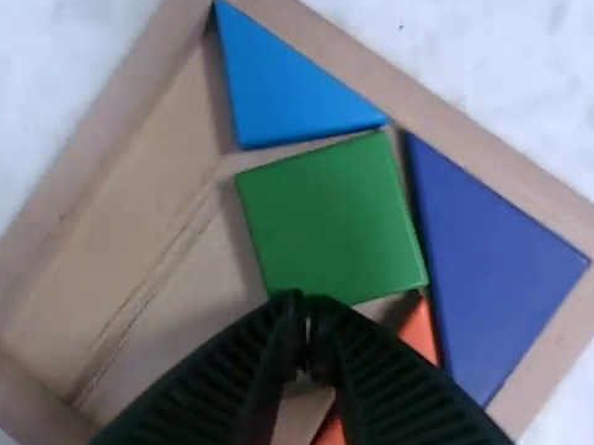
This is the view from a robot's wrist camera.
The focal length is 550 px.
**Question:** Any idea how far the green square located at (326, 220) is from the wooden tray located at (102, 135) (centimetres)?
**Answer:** 5.8 centimetres.

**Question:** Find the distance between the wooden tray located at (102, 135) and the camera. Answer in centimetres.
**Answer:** 13.9 centimetres.

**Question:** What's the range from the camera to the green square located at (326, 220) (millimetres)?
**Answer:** 129 millimetres.

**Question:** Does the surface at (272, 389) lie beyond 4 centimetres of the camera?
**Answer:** Yes.

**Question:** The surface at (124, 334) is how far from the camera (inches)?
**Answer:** 5.5 inches.

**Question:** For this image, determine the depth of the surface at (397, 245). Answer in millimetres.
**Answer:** 126 millimetres.

